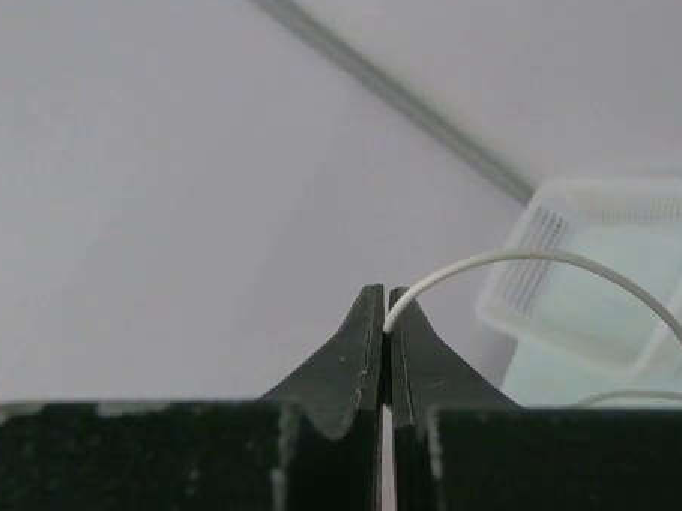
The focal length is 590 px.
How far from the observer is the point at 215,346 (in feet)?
2.703

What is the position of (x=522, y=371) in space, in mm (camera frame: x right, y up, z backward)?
(290, -186, -928)

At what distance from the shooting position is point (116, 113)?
765 millimetres

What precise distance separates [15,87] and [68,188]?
131mm

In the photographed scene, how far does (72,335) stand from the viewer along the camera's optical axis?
755mm

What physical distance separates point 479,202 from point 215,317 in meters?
0.473

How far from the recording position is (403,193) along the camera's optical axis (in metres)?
0.930

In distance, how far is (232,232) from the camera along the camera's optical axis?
0.828 m

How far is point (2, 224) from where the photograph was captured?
28.43 inches

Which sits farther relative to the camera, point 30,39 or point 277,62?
point 277,62

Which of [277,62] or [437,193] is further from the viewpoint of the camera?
[437,193]

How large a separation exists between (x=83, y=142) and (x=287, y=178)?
26.7 centimetres

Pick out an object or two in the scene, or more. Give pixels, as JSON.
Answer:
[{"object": "thin white wire", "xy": [538, 254]}]

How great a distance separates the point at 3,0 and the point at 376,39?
18.14 inches

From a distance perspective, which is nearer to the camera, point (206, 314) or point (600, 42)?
point (600, 42)

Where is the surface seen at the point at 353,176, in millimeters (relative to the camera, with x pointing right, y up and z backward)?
(21, 121, -896)

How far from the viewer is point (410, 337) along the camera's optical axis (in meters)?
0.104

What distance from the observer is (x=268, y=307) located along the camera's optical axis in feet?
2.792
